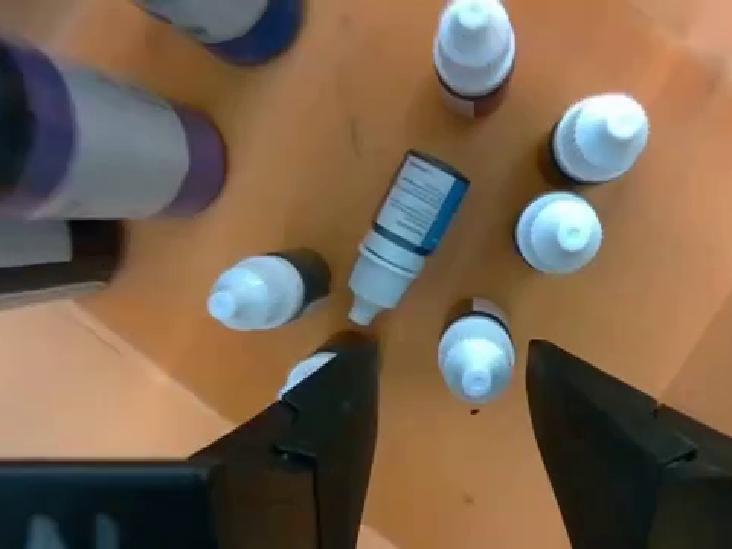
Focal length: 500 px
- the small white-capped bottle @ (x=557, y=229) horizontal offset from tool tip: Right by 16 mm.
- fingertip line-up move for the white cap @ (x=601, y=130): Right by 24 mm, up by 50 mm.
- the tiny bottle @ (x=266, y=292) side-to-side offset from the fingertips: Left by 43 mm.
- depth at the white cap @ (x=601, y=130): 91 mm.
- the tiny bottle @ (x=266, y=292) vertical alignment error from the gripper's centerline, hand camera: Up by 16 mm.
